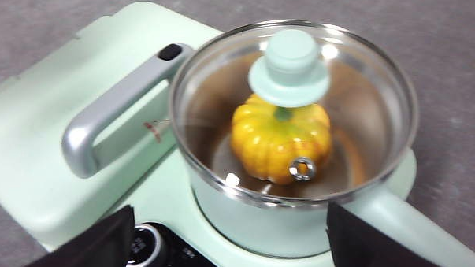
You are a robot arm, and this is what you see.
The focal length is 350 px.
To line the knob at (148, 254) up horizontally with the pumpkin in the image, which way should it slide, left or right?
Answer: right
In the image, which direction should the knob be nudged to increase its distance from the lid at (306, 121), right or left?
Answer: left
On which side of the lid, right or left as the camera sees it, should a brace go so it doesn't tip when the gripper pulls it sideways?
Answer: left
